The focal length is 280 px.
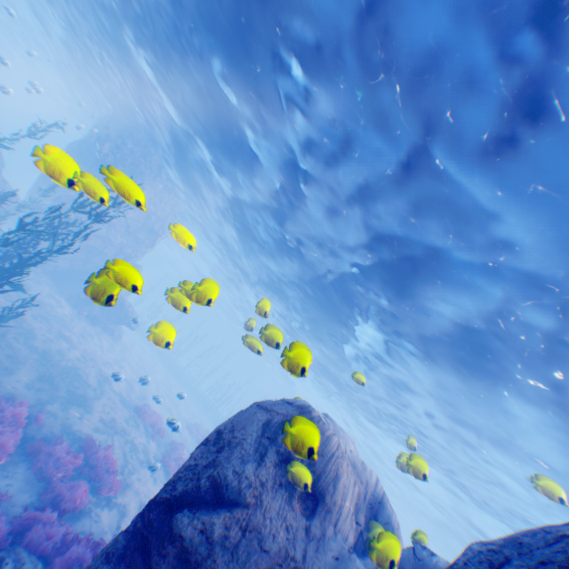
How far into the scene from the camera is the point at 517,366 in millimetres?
9602

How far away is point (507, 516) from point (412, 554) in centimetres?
1961

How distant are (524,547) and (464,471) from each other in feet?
64.8

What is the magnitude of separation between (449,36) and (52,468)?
619 inches

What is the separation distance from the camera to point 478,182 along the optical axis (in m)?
6.85

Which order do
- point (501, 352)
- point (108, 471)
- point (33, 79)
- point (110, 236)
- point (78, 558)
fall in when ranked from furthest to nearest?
point (33, 79), point (110, 236), point (108, 471), point (501, 352), point (78, 558)

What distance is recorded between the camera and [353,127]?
8.45 meters

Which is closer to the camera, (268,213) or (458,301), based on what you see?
(458,301)

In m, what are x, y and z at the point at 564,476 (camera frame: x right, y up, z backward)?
(11.23, -7.70, -11.43)

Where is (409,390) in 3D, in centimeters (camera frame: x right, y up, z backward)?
(750, -638, -1708)

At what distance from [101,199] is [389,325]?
12930 millimetres

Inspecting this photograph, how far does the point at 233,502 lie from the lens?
4480 mm

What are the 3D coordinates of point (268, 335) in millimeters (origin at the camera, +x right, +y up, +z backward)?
(-359, -1178, -6559)

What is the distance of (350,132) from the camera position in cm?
864

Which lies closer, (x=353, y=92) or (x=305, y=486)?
(x=305, y=486)

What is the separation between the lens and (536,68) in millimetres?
4973

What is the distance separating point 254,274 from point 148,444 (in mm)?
14762

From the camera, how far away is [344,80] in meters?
7.73

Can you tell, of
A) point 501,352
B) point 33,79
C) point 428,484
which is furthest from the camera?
point 33,79

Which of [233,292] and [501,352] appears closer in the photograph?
[501,352]

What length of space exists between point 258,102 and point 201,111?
16.9 feet

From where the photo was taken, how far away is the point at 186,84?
1389cm

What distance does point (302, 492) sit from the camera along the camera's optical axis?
5.13m
